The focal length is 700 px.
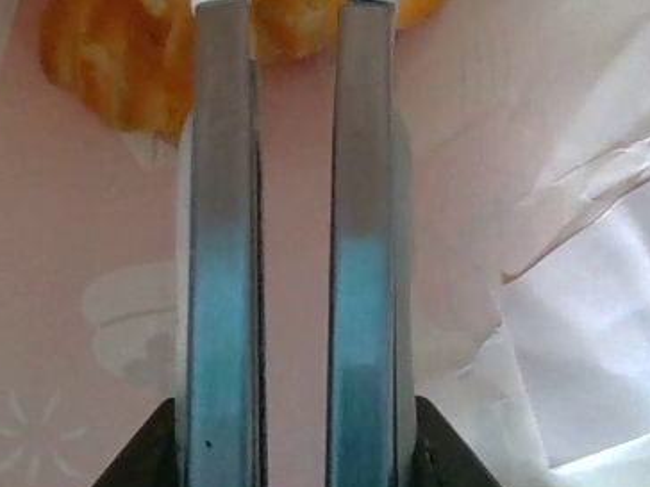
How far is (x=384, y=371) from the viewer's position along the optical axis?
77mm

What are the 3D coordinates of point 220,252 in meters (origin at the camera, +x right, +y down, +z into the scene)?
(-0.012, 0.001, 0.077)

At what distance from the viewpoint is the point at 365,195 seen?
0.080 metres

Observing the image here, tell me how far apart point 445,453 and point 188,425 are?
0.027m

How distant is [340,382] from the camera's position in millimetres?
77

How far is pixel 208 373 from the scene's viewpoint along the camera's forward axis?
0.075 m

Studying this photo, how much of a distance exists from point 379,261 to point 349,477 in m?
0.023

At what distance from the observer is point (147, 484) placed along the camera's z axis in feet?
0.230

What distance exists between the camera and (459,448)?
7.8 cm

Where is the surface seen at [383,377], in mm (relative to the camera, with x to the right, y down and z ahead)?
(6, 14, 77)

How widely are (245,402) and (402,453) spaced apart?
0.018 metres

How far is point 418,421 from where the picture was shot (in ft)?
0.276

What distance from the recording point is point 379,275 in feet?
0.259

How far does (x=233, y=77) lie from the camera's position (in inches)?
3.16

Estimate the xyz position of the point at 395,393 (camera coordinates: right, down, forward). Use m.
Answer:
(0.008, 0.016, 0.079)
